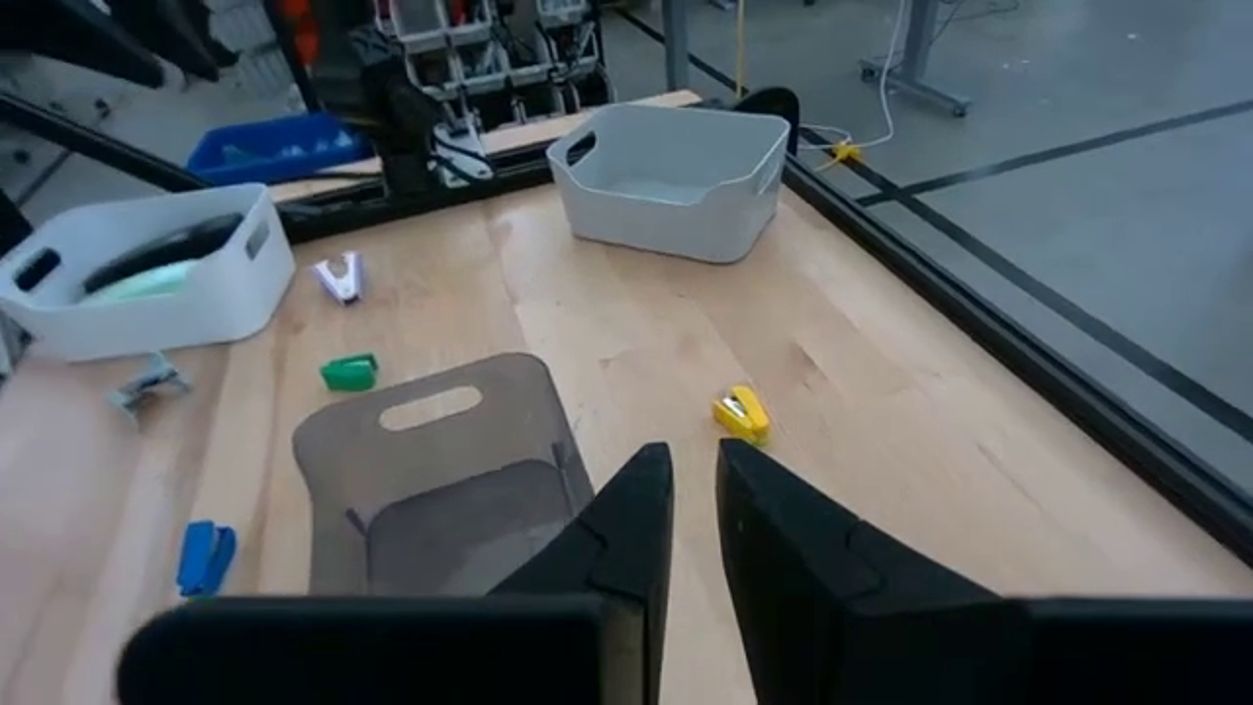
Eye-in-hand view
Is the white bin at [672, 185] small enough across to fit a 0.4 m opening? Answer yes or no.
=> yes
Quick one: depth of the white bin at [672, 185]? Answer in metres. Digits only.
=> 0.666
